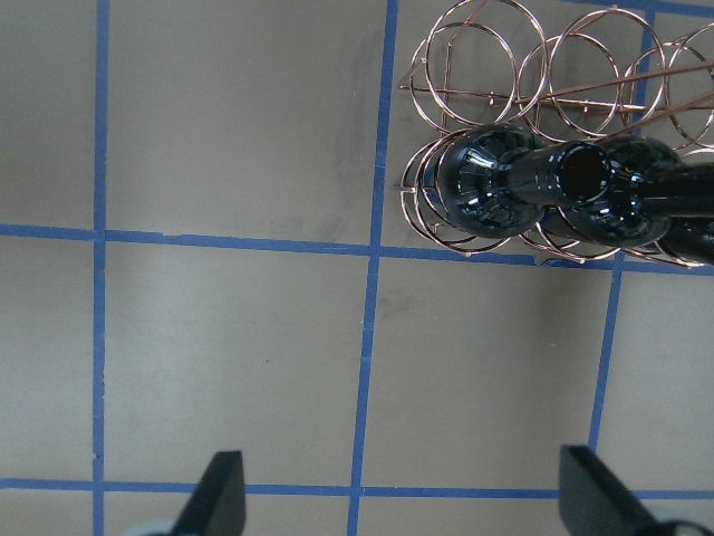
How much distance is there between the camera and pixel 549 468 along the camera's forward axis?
1.721ft

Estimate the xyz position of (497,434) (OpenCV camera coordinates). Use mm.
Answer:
(137, 165, 515)

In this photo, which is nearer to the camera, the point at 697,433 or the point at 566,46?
the point at 566,46

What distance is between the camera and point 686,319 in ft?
1.683

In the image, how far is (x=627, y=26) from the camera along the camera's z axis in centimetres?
46.8

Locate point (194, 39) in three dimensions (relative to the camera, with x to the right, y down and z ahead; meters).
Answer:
(-0.140, -0.194, 0.441)

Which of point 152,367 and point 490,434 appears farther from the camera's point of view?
point 490,434

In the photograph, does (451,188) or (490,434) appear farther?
(490,434)

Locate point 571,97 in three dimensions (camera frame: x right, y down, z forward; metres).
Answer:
(0.194, -0.156, 0.473)

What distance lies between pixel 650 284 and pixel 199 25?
0.479 meters

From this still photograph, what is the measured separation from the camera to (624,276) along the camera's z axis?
0.501 m

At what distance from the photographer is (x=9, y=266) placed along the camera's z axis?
1.498 ft

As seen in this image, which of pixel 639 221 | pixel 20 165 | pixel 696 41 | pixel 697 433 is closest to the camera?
pixel 639 221

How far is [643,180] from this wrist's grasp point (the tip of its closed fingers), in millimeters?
232

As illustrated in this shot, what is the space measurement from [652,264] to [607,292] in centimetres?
5.1

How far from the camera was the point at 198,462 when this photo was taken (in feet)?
1.626

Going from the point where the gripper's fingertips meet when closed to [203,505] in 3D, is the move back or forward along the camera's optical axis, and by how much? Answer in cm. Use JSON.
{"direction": "back", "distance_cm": 4.5}

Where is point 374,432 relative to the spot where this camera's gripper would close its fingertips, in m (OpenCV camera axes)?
(0.003, 0.102, 0.344)

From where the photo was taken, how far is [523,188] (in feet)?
0.872

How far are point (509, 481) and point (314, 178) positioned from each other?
1.174 feet

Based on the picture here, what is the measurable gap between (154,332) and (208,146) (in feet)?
0.574

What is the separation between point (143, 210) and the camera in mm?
459

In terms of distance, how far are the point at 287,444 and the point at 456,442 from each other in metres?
0.166

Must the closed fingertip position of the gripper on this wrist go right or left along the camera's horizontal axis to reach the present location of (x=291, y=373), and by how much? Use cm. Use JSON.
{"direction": "left", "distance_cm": 7.6}

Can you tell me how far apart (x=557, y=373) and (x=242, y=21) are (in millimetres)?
435

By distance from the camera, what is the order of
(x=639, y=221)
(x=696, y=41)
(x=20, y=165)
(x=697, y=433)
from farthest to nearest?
(x=697, y=433)
(x=696, y=41)
(x=20, y=165)
(x=639, y=221)

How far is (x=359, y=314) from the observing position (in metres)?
0.487
